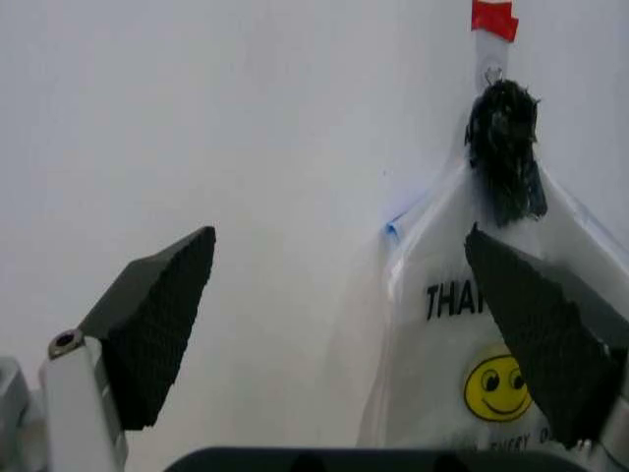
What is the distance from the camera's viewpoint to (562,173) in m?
0.406

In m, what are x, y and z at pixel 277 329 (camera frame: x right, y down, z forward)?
(-0.042, 0.079, 0.373)

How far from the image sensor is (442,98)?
37.1 cm

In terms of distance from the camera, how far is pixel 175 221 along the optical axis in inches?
13.53

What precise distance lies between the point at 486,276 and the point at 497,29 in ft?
1.183

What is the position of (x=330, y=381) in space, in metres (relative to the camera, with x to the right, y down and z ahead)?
(0.020, 0.129, 0.389)

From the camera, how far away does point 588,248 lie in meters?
0.341

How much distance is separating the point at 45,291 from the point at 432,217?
0.408m

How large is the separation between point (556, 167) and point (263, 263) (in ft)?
1.235

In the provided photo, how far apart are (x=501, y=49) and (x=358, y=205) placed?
8.63 inches

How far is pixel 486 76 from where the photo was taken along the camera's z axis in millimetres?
375

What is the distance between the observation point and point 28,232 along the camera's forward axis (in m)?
0.325

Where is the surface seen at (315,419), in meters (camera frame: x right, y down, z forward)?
(0.002, 0.166, 0.392)

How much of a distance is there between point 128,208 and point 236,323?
14.7 cm

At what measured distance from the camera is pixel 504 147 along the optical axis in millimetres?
342

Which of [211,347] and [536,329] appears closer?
[536,329]

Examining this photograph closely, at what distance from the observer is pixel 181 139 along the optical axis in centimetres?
33.6

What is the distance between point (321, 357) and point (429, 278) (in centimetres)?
14.4

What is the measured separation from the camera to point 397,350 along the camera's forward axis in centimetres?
31.8

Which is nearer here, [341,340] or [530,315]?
[530,315]
